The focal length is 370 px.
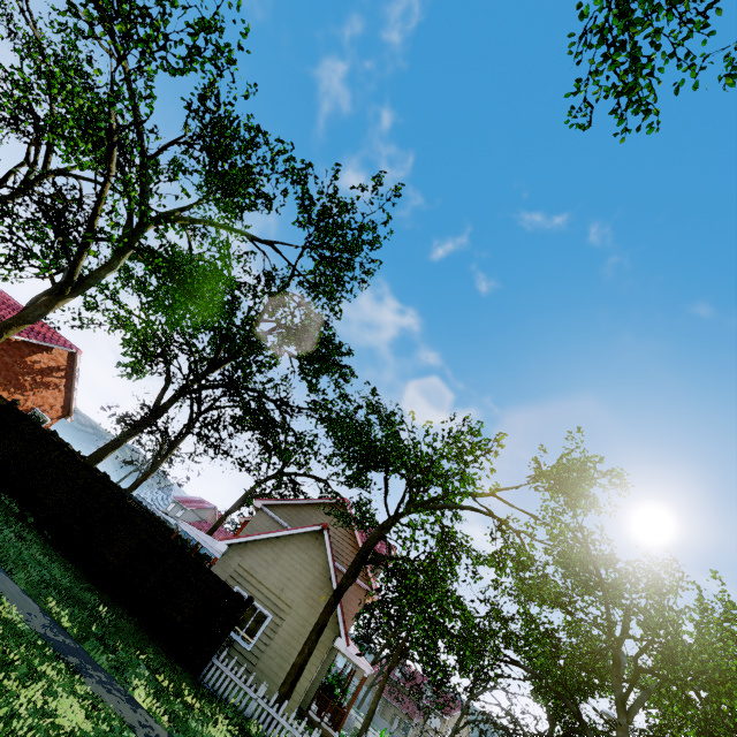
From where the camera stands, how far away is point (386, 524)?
1540 cm

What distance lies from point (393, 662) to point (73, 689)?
104ft

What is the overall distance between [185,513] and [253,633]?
53172 mm

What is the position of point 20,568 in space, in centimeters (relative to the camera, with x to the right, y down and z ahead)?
(-866, 497, 916)

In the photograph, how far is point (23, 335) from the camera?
21.8 m

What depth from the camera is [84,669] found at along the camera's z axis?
7.34m

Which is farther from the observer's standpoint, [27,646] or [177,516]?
[177,516]

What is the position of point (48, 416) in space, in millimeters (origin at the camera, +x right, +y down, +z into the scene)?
(-22980, 3437, 26500)

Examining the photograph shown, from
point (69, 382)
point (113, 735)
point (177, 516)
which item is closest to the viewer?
point (113, 735)

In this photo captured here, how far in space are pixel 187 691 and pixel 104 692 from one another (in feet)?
10.0

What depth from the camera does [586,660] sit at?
1270cm

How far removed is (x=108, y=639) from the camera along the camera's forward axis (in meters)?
9.29

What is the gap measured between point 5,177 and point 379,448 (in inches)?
1683

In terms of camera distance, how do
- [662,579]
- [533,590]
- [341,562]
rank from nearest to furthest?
[533,590], [662,579], [341,562]

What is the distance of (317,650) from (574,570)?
10.6m

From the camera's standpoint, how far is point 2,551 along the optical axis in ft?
30.8

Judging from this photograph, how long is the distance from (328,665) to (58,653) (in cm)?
1568

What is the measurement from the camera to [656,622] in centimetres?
979

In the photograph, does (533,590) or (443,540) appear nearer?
(533,590)

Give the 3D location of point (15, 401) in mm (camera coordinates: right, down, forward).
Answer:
(-13986, 1300, 14602)

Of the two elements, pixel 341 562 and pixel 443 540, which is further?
pixel 341 562

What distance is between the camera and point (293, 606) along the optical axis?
15781 mm

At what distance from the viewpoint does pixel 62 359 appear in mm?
25016
